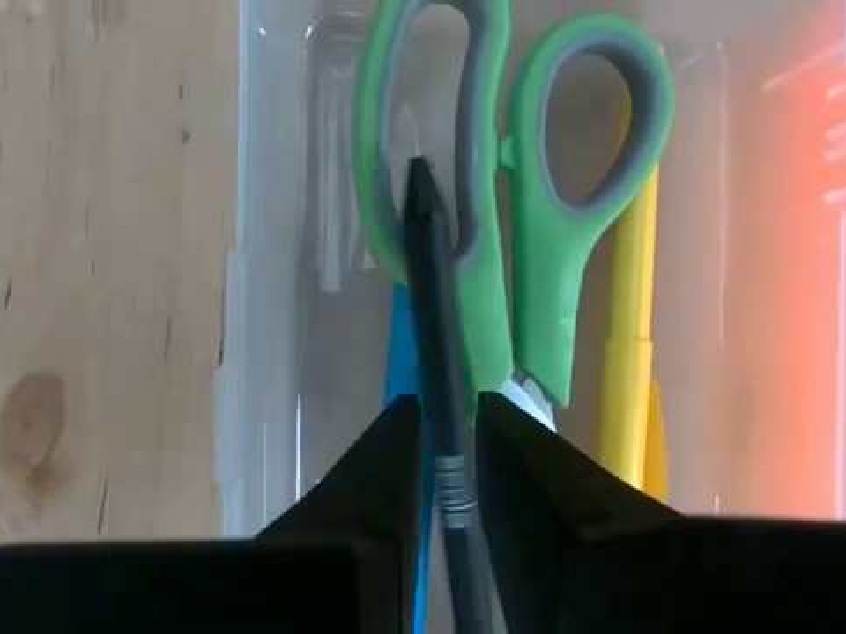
Question: If a visual-servo error is the yellow pen located at (626, 353)'s pixel position minus the black pen located at (430, 302)'s, does the x part of that error point right or left?
Answer: Right.

Question: The arm must reach the black pen located at (430, 302), starting from the yellow pen located at (626, 353); which direction across the image is that, left or right?
Answer: Left.

